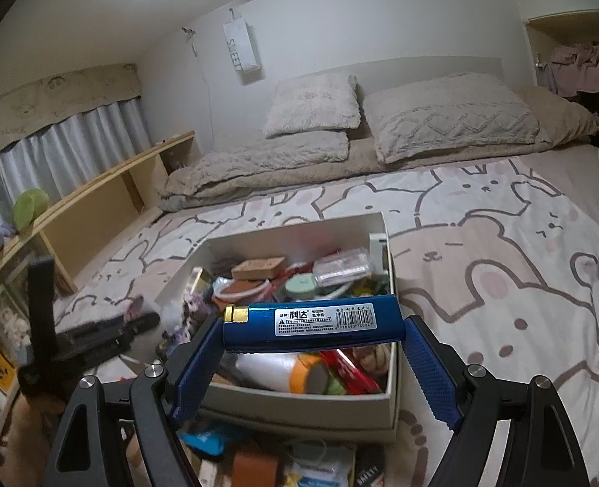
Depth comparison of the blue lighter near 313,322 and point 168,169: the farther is point 168,169.
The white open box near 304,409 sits 16.0 centimeters from the camera.
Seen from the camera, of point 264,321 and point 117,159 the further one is point 117,159.
